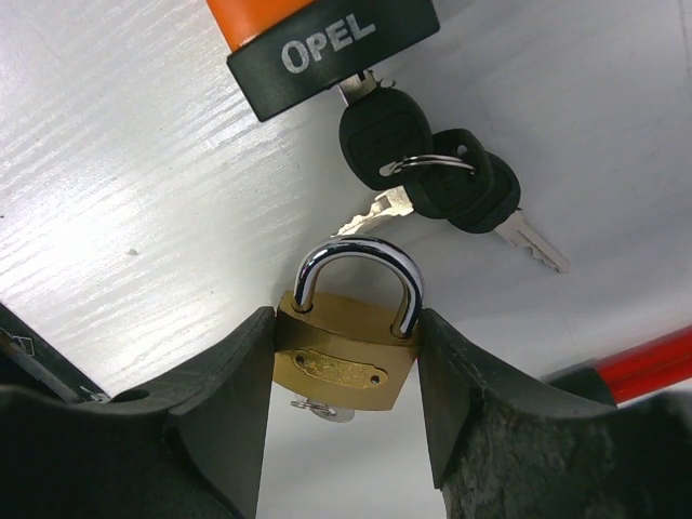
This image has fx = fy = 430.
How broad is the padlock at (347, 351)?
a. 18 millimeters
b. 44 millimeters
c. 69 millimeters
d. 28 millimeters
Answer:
b.
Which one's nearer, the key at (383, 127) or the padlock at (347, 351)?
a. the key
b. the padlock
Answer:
a.
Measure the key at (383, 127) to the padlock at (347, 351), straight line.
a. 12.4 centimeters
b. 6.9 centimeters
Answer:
b.
